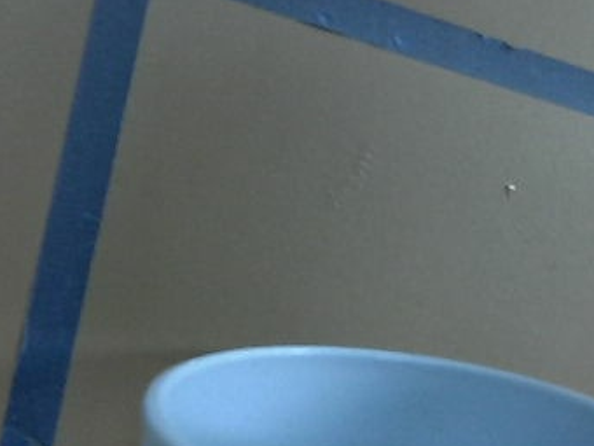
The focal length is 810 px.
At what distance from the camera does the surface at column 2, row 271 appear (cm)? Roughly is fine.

Close to 15cm.

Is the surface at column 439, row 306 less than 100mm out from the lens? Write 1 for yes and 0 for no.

0

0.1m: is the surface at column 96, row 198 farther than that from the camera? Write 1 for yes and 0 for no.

1

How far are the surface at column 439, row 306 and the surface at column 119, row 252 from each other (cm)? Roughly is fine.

About 7cm, straight-line.

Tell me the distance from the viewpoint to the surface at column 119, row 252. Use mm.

161mm.

